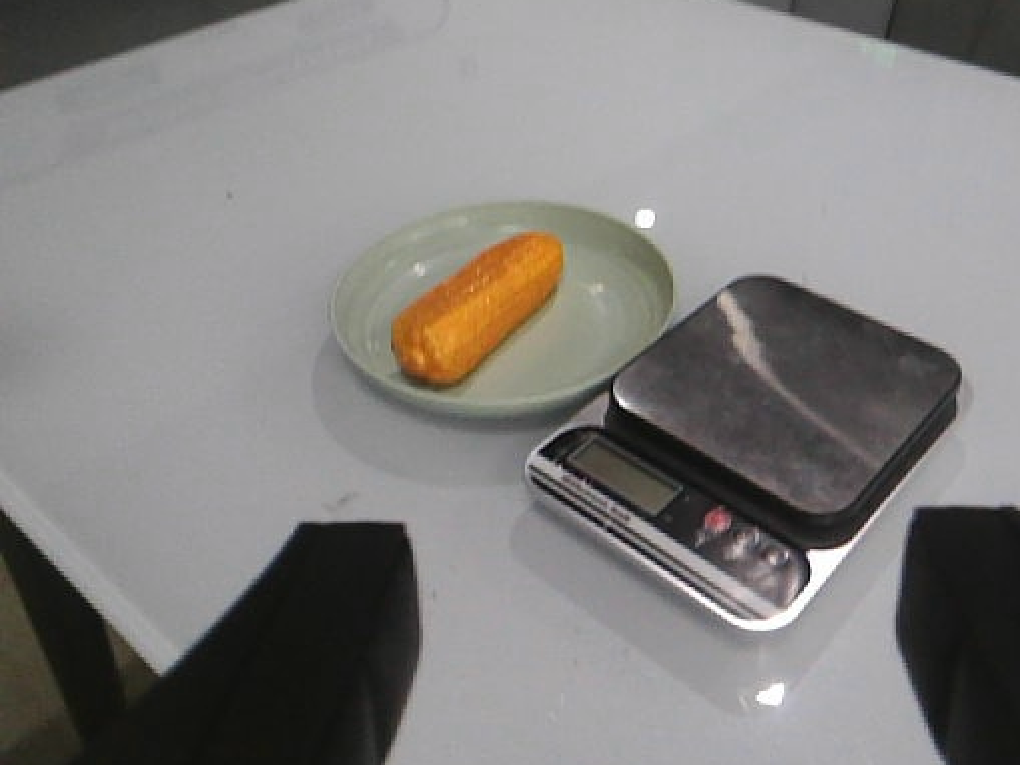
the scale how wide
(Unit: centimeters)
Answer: Approximately 14.0 cm
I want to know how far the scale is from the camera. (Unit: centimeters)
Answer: Approximately 44.5 cm
